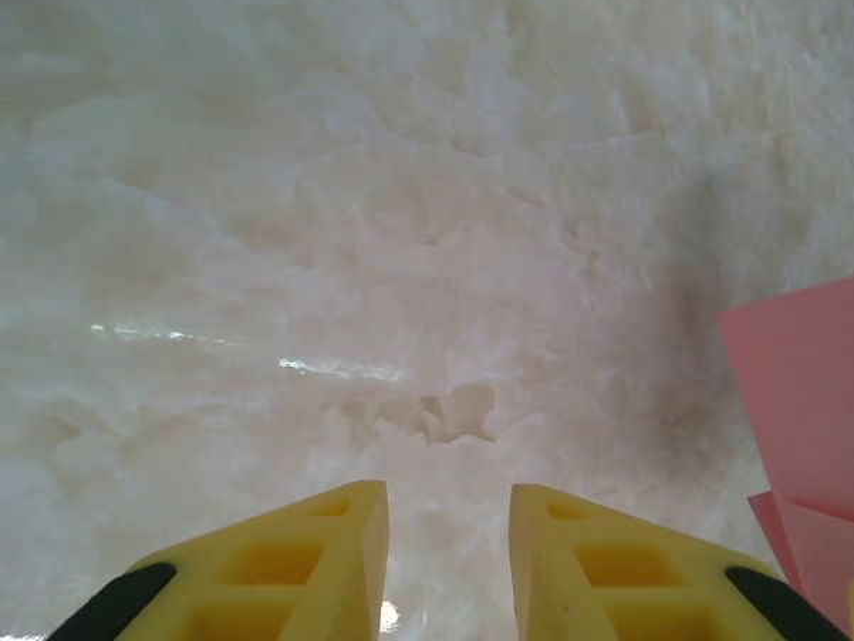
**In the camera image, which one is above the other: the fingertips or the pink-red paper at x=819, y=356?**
The pink-red paper at x=819, y=356 appears above the fingertips in the camera image.

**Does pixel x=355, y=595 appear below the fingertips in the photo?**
Yes.

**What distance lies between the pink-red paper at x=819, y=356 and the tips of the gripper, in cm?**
I'd put it at 21.1 centimeters.

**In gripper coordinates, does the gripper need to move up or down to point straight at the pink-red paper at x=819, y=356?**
The gripper should go down.

